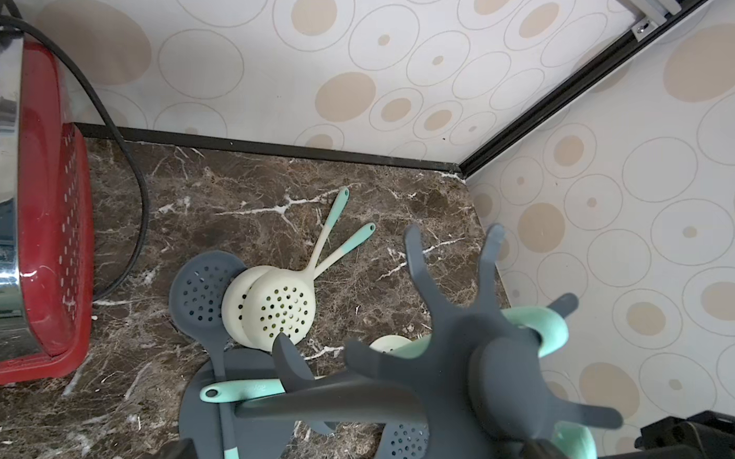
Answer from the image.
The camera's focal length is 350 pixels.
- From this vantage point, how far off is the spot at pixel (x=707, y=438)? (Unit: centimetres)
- 17.1 cm
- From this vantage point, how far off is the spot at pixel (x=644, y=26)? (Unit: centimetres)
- 62.7 cm
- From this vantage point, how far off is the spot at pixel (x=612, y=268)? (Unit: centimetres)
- 69.1 cm
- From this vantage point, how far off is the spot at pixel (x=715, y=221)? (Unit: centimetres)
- 57.8 cm
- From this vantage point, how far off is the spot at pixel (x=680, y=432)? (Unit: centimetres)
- 18.3 cm
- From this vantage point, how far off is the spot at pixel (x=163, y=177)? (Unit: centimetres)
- 47.8 cm
